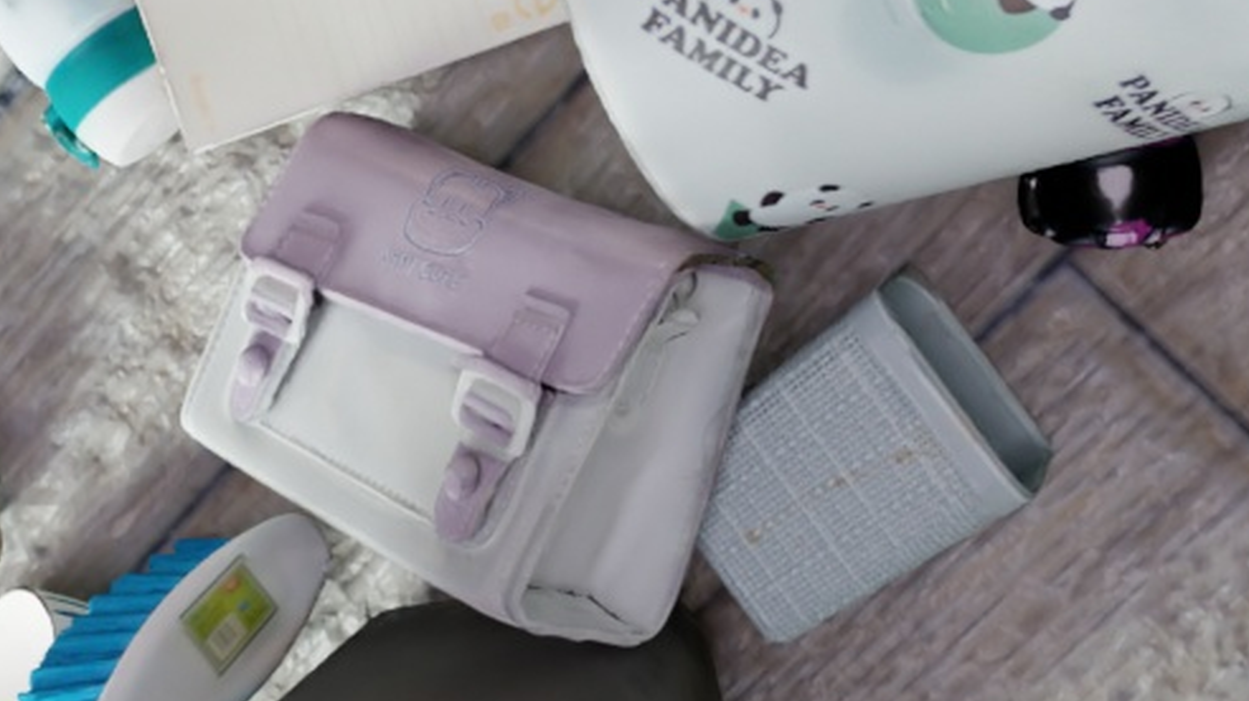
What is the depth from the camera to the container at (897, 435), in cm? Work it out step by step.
Edge pixels: (716, 575), (992, 363)
Real span parallel to the image plane ≈ 12.6 cm
Apparent span = √((992 − 716)² + (575 − 363)²) = 348 px
Focal length ≈ 2330 px
Depth = focal length × real span / apparent span = 2330 × 12.6 / 348 = 84.4 cm
